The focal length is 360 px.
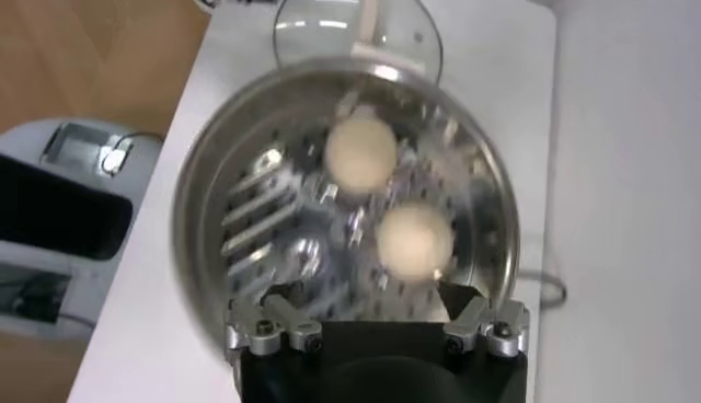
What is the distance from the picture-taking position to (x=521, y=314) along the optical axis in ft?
0.534

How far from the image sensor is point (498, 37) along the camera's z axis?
2.134ft

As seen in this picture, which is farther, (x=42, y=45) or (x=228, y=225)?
(x=42, y=45)

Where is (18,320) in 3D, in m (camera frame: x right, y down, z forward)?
(-0.800, 0.279, 0.848)

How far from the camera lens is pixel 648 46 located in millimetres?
482

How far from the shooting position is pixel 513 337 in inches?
5.69

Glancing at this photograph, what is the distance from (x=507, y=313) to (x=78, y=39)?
1.596 meters

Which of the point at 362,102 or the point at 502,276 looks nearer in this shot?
the point at 502,276

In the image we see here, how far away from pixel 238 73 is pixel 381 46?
239mm

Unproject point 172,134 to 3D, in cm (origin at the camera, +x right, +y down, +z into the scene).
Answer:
(-26.0, -9.8, 51.0)

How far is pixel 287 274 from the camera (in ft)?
1.153

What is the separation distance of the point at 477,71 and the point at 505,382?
59.7 cm

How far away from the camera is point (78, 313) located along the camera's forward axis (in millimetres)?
858

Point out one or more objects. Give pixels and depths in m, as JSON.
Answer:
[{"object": "steamer", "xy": [196, 220], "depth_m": 0.325}]

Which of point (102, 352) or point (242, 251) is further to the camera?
point (102, 352)

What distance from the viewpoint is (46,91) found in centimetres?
117.5

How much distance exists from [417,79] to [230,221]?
0.753ft

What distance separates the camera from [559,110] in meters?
0.633
